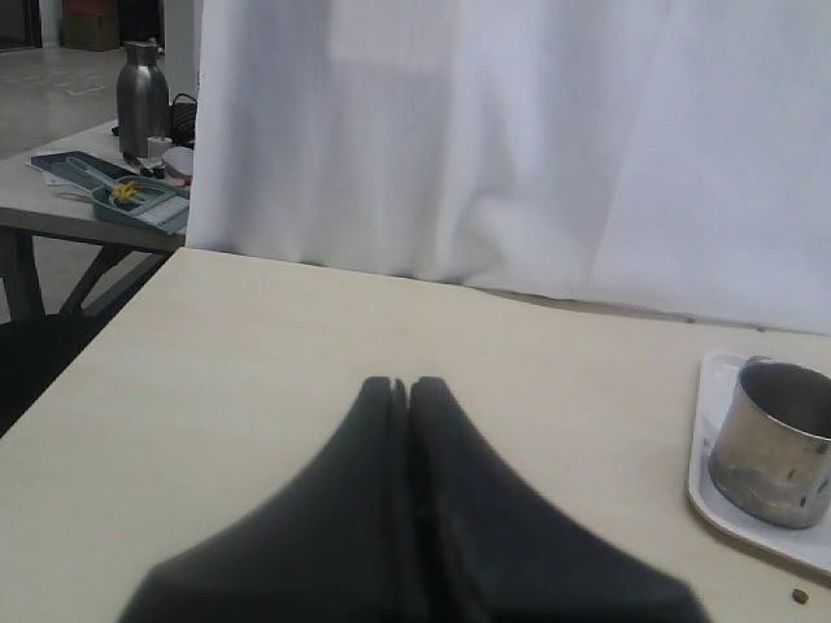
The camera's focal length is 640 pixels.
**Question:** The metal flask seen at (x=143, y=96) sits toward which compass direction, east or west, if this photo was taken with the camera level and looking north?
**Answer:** West.

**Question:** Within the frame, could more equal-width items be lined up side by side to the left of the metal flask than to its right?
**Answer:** No.

